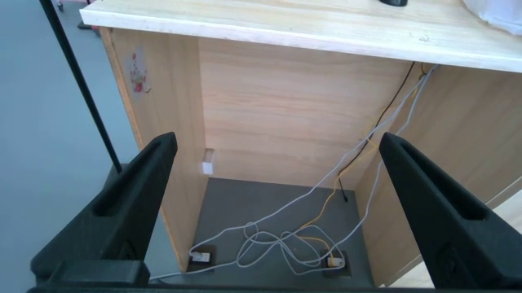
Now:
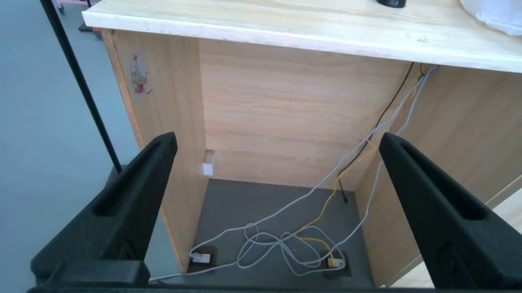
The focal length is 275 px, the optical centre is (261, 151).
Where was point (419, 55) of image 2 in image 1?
[421, 55]
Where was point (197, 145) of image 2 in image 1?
[197, 144]
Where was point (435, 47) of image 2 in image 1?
[437, 47]
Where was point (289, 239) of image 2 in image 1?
[288, 238]
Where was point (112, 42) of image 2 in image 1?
[110, 41]
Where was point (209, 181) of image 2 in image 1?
[208, 180]
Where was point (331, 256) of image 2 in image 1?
[331, 256]
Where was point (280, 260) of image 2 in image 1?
[280, 259]
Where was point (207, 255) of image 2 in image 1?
[207, 255]
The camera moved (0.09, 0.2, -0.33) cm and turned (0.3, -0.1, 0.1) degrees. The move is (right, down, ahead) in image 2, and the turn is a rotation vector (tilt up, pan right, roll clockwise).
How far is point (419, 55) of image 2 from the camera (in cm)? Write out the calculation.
In image 1: (421, 55)
Lens distortion: small
Without the rotation = (421, 55) rotated by (-0.3, 0.1, -0.1) degrees = (421, 56)
Shift in x = 421 - 419 = 2 px, too small to triangulate
Depth ≈ 34.9 cm
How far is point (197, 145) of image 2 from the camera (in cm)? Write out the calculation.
In image 1: (197, 144)
Lens distortion: small
Without the rotation = (197, 144) rotated by (-0.3, 0.1, -0.1) degrees = (198, 146)
Shift in x = 198 - 197 = 1 px, too small to triangulate
Depth ≈ 104.5 cm
